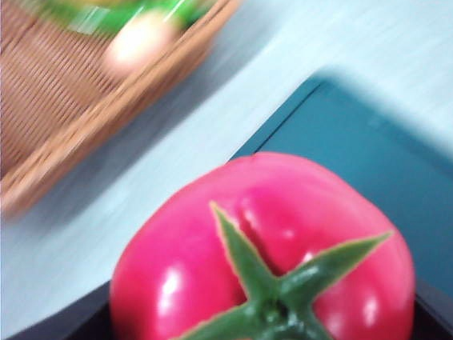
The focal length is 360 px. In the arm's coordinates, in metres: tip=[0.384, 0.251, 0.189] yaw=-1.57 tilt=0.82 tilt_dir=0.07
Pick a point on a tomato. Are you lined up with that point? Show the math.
Tomato: at (264, 265)
Going straight down, the gripper lands at: (265, 270)
Gap right in the image ≈ 0.002 m
Gap up in the image ≈ -0.008 m
Image right, in the arm's axes = (cos(yaw), sin(yaw)) = (cos(-1.57), sin(-1.57)) = (0.001, -1.000)
Image up, in the arm's axes = (-sin(yaw), cos(yaw)) = (1.000, 0.001)
Move = gap right · image right + gap up · image up = 0.002 · (0.001, -1.000) + (-0.008) · (1.000, 0.001) = (-0.008, -0.002) m
New position = tip + move = (0.384, 0.251) + (-0.008, -0.002) = (0.376, 0.249) m
Distance to move = √((-0.008)² + (-0.002)²) = 0.008 m
Lined up (within 0.02 m)? 0.008 < 0.02, so yes
